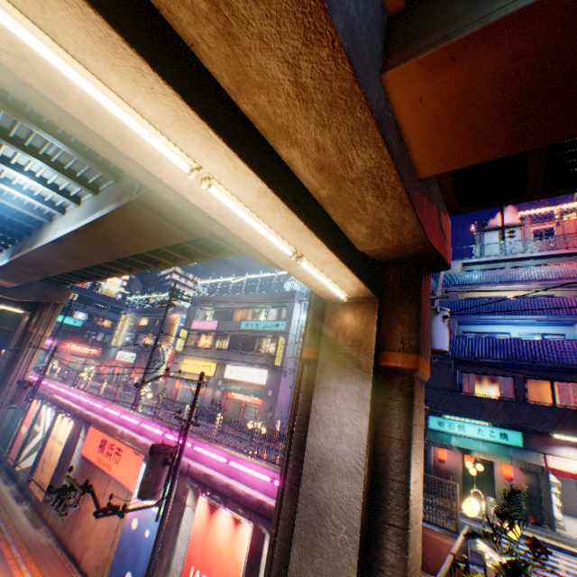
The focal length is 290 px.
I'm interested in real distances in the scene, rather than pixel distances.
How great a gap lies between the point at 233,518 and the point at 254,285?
55.6 m

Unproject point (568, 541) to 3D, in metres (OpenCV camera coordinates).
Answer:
(11.92, 10.77, 12.28)

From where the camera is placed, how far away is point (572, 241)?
21531 mm

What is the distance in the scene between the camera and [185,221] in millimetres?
8445

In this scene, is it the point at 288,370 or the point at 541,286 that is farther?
the point at 288,370

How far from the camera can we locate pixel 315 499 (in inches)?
255

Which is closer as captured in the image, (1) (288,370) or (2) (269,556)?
(2) (269,556)

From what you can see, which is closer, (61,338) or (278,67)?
(278,67)

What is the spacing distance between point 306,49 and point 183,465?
1456 cm

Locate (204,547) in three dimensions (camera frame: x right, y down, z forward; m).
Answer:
(-2.88, 8.85, 9.85)

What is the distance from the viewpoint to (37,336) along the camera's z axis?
25.7 m

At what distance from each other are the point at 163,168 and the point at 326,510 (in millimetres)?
7348

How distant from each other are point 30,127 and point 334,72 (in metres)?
8.96

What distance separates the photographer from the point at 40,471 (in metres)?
18.5

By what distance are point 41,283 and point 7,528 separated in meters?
18.2

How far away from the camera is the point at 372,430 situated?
21.7 ft

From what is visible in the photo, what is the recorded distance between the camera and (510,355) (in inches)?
615

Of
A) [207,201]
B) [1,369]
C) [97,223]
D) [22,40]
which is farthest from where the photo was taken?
[1,369]

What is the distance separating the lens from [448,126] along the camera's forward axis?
4.32m

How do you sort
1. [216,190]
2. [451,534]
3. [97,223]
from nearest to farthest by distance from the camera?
[216,190], [97,223], [451,534]

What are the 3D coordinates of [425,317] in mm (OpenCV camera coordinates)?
(3586, 769, 7574)

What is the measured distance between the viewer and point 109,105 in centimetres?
313

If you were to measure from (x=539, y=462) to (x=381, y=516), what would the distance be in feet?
42.7
